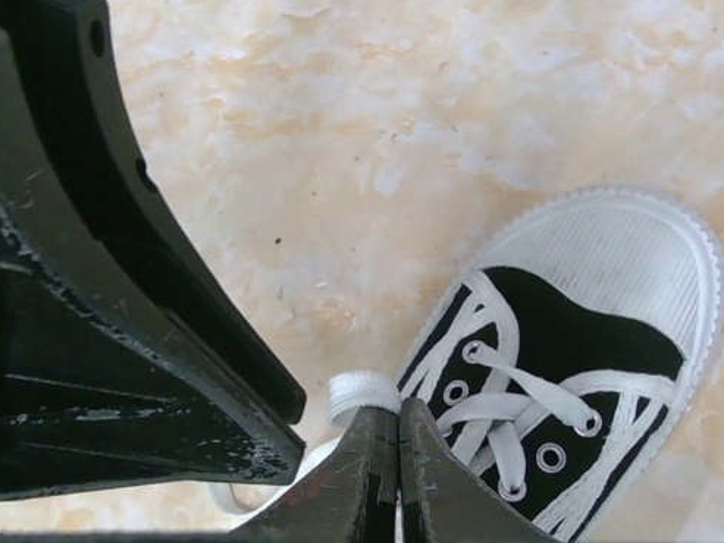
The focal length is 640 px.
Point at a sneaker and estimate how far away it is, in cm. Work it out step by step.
Location: (558, 357)
Opposite edges: (479, 253), (675, 422)
Size in the image = sqrt((675 - 479)^2 + (422 - 253)^2) = 259 px
Physical size ≈ 8.5 cm
Distance from the camera = focal length * physical size / size in the image = 640 * 8.5 / 259 = 21.0 cm
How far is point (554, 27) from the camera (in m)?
0.272
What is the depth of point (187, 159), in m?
0.327
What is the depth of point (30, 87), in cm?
13.5
